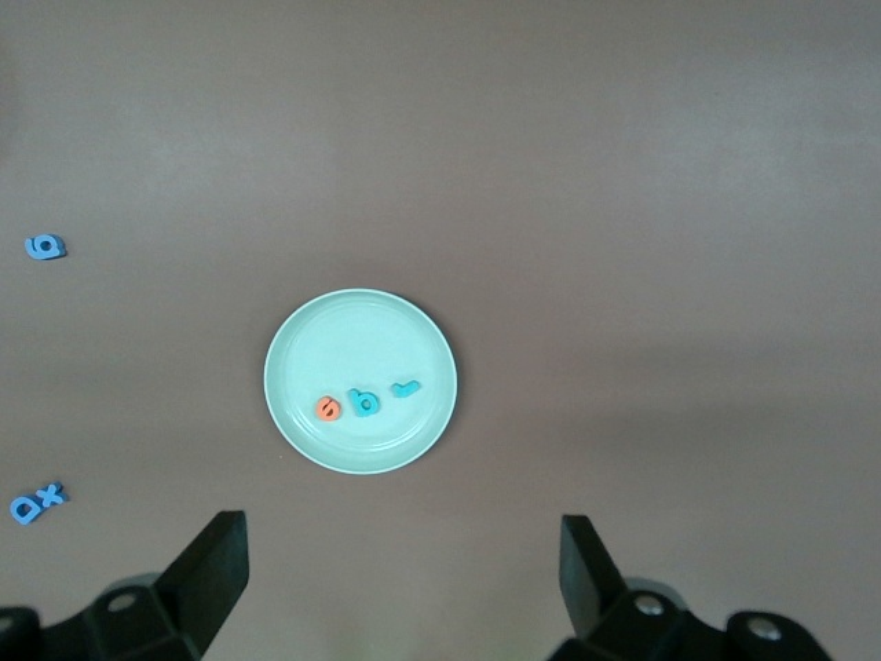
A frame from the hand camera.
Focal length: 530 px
Give me the width of the blue plate, please. Answer in m.
Approximately 0.198 metres.
